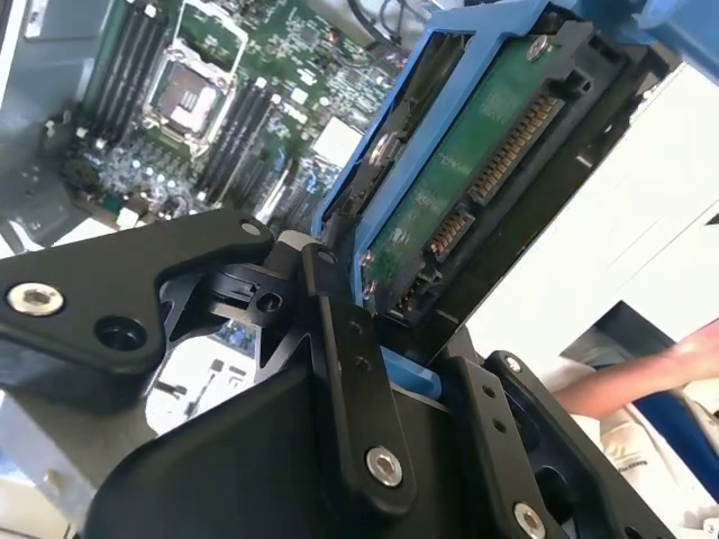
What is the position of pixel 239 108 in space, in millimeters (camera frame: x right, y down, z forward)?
(-128, -172, 480)

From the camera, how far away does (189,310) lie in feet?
0.338

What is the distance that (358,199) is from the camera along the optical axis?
15.6cm

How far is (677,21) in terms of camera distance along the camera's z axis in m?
0.078

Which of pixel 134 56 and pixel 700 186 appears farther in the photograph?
pixel 700 186

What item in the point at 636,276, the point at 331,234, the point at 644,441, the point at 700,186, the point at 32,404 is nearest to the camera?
the point at 32,404

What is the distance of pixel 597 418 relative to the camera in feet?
3.016

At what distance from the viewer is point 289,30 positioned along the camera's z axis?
0.448 metres

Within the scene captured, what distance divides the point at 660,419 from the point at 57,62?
119.7 centimetres

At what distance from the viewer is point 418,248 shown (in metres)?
0.109

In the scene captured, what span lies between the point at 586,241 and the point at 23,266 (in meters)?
0.636

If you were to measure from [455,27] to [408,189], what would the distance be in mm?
59

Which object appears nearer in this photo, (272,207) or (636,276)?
(272,207)

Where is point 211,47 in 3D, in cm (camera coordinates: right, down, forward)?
(-14.9, -22.5, 45.2)

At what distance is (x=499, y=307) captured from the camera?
638mm

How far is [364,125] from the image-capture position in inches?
19.44

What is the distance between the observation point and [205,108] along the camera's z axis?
47.8 centimetres

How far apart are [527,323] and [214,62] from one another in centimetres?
53.5

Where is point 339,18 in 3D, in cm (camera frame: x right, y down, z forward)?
(-1.8, -25.3, 45.0)

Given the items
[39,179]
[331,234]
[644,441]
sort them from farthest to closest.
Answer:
[644,441] > [39,179] > [331,234]

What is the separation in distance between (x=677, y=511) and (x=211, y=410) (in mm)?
1122

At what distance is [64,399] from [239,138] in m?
0.471

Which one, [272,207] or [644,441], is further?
[644,441]
